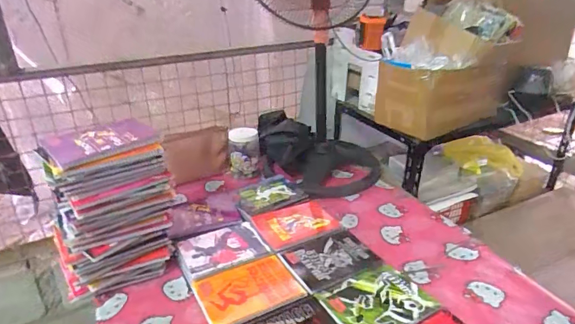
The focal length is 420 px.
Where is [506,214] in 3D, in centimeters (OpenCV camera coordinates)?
(88.4, 21.2, 165.0)

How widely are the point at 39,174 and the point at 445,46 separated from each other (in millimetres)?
1275

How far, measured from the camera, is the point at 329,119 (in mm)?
1754

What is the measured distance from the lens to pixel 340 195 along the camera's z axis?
1332mm

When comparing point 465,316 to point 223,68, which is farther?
point 223,68

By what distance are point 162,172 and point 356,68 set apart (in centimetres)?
86.9

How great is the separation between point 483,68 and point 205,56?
0.864 meters

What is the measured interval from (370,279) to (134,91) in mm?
932

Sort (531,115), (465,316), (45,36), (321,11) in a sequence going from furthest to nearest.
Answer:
(45,36)
(531,115)
(321,11)
(465,316)

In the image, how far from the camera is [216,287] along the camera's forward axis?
2.930 feet

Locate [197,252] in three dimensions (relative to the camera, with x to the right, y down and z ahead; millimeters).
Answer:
(-213, 213, 991)

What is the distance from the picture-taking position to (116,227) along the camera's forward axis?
0.870 meters

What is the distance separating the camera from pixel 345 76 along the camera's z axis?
1.595 m

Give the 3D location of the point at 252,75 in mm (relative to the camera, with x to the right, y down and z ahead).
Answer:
(-125, -310, 1506)

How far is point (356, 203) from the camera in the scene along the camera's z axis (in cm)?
124.7

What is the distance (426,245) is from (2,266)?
127.4 cm

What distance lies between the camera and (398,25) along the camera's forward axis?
144.5 cm

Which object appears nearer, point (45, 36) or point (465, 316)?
point (465, 316)

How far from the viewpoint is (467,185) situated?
4.576ft

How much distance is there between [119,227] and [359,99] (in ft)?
3.197

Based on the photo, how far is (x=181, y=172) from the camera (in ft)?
4.475

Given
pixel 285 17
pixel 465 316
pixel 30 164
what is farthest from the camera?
pixel 30 164

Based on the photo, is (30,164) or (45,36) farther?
(45,36)
